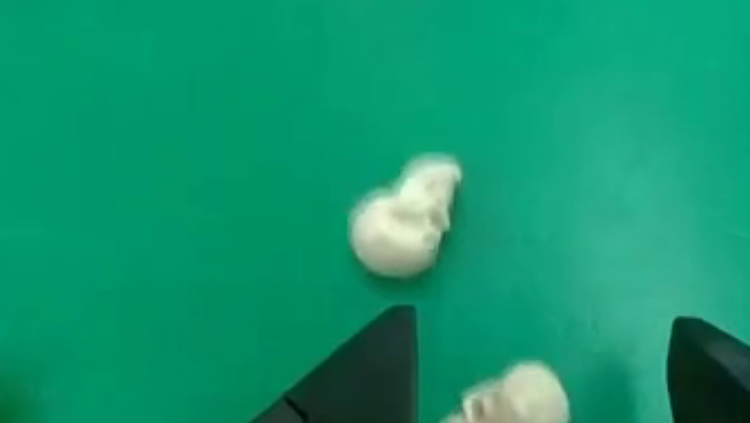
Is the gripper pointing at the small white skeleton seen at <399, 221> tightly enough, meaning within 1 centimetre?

Nope

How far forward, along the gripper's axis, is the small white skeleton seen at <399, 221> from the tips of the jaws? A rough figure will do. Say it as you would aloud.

Three centimetres

